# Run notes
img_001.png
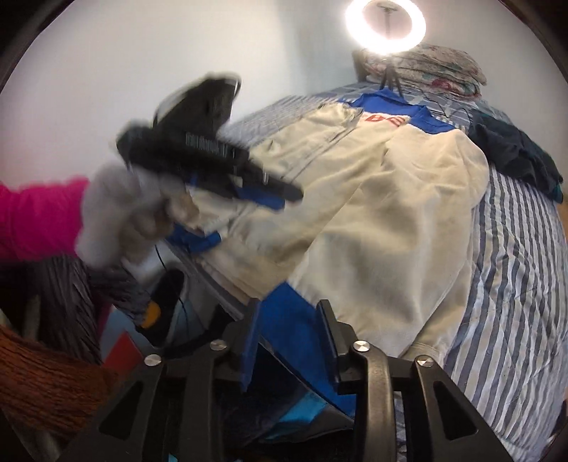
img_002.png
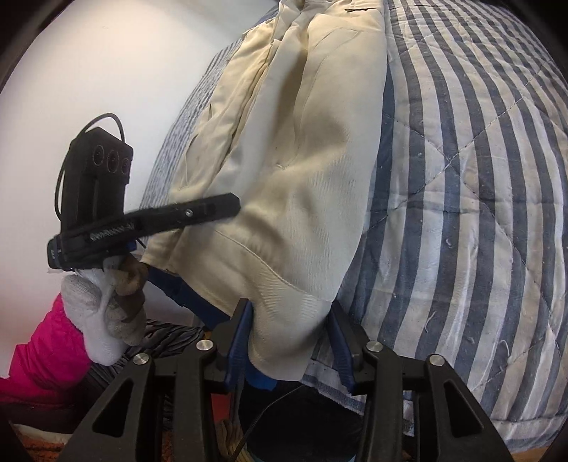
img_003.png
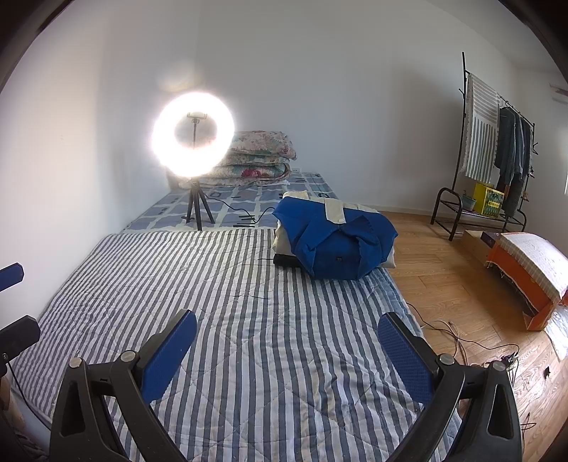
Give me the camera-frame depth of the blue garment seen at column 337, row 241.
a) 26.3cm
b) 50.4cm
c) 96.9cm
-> b
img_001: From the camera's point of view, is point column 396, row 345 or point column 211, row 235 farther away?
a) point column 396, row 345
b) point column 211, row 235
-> b
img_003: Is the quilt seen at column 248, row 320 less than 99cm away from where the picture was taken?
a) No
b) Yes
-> b
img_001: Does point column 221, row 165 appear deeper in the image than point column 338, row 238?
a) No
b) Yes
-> a
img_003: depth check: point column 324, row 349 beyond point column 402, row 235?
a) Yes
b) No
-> b
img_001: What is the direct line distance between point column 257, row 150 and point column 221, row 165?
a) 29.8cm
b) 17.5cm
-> a
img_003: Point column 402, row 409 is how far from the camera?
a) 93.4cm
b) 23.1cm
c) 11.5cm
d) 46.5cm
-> b
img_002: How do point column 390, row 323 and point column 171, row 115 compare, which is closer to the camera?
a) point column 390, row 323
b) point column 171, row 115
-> a
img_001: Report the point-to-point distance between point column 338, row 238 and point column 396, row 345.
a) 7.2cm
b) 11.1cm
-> b
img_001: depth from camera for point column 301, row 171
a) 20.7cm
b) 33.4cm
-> b
